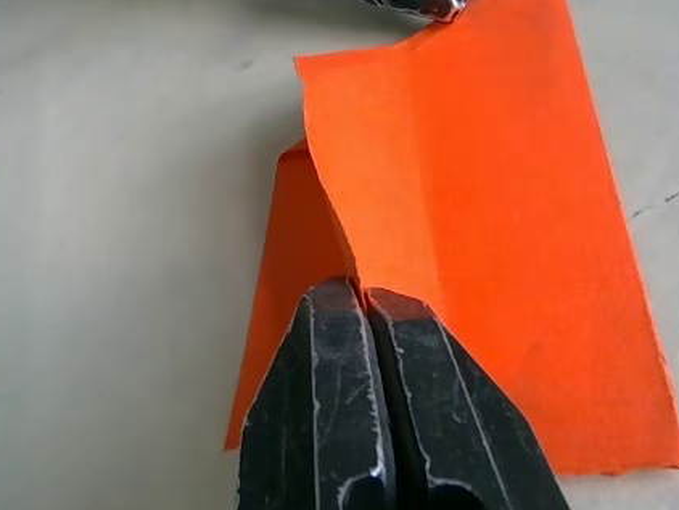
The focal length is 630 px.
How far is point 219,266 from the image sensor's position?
5.71 inches

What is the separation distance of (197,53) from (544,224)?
0.413ft

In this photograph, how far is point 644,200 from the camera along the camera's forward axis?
127mm

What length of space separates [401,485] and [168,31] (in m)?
0.187

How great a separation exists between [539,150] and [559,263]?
1.08 inches

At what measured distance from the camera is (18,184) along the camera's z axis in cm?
18.0

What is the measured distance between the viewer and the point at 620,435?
0.341 feet

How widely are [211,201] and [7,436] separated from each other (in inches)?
2.73

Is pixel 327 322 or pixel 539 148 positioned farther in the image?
pixel 539 148

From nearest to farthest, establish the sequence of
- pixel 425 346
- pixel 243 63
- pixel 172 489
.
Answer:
1. pixel 425 346
2. pixel 172 489
3. pixel 243 63

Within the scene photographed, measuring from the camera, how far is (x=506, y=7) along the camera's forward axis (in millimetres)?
168

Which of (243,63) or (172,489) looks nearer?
(172,489)

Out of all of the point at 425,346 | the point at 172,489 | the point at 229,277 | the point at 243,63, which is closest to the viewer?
the point at 425,346

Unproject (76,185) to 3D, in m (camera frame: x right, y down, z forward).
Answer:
(-0.074, -0.020, 0.175)

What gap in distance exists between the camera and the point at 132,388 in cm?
13.2

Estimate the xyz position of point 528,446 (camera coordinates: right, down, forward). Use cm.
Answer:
(1.9, 1.9, 6.4)

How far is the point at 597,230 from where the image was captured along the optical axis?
125 millimetres

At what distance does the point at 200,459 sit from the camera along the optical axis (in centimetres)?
12.0

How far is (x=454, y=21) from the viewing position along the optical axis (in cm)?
17.1

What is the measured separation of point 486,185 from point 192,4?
5.40 inches

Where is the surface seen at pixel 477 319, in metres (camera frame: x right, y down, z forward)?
(0.025, 0.012, 0.117)

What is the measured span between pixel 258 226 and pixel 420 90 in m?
0.053

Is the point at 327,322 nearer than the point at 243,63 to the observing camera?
Yes
